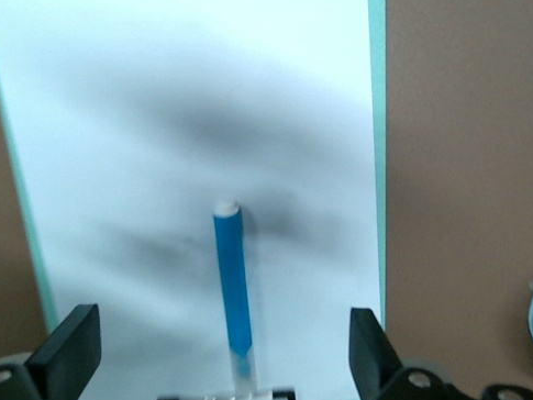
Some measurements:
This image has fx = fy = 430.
what correction lines the end effector up with the blue marker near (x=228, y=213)? horizontal and vertical
0.5 cm to the left, 2.0 cm up.
Would a 16 cm advance of the TCP along its approach vector fall short of the blue marker? (Y/N)
N.
